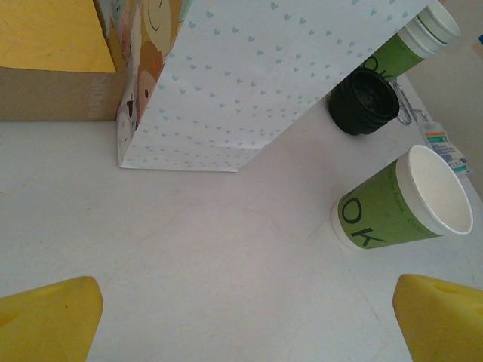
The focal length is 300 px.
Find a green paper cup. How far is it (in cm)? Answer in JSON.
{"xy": [415, 200], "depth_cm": 24.3}
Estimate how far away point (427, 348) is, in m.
0.08
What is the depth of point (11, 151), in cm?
20.6
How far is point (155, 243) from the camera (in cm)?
22.8
